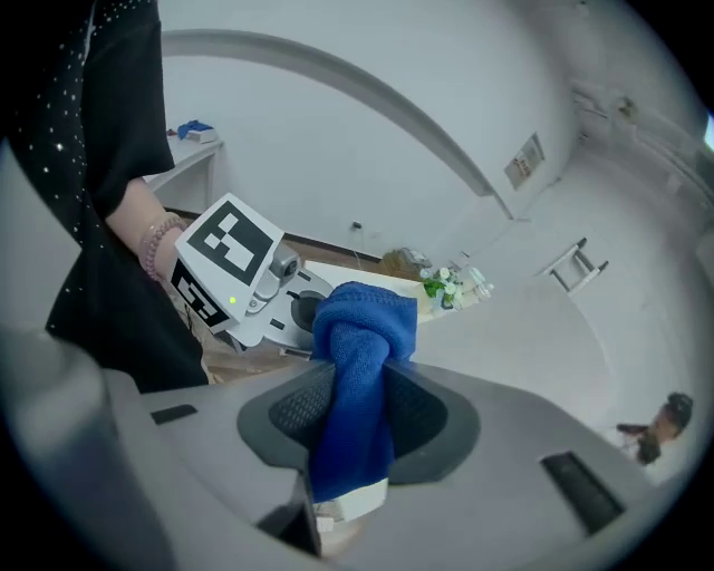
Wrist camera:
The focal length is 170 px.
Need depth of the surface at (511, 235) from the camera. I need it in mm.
around 1769 mm

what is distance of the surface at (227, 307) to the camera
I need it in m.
around 0.088 m

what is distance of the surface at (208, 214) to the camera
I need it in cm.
around 8.7 cm

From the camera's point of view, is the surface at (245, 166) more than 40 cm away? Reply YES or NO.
YES

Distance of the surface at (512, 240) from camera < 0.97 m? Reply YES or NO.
NO

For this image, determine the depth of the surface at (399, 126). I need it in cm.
around 99.5 cm

